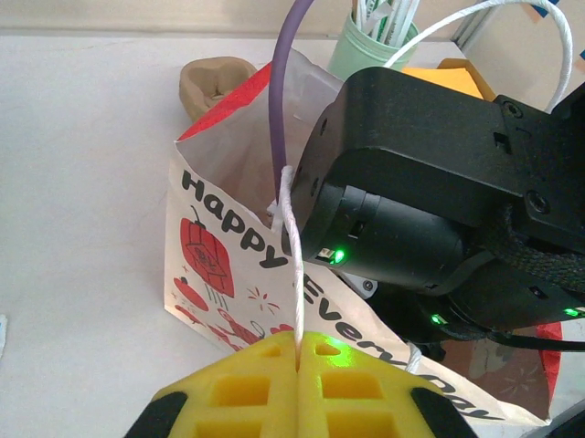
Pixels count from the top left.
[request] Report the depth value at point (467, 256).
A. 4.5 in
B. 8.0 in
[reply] A
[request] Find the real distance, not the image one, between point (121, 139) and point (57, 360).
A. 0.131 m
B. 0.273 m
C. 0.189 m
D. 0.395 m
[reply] B
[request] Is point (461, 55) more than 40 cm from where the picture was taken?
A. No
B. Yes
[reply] B
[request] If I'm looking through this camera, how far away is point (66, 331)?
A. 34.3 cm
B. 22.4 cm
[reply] A
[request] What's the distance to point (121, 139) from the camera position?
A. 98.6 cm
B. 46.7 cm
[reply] B
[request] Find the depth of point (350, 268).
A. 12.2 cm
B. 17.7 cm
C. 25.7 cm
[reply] A
